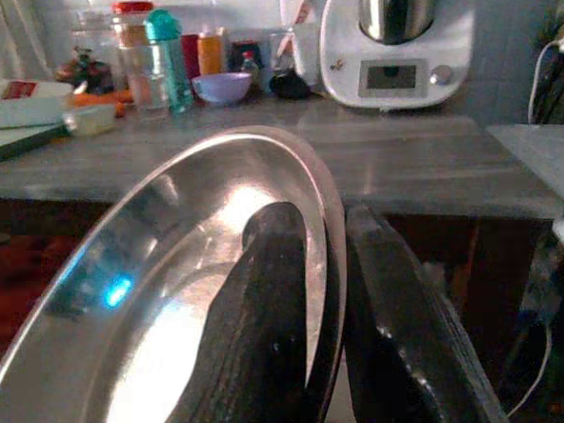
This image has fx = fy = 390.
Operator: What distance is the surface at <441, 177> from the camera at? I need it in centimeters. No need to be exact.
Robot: The depth is 42 cm.
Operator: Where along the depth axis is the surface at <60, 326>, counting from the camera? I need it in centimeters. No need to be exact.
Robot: 19 cm from the camera.
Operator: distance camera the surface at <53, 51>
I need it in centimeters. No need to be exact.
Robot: Looks like 114 cm.
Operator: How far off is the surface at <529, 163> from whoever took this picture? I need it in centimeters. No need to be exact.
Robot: The depth is 46 cm.
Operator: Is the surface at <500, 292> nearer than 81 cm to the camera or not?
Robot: yep
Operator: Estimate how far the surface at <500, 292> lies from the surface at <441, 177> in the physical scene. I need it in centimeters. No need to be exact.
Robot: I get 15 cm.
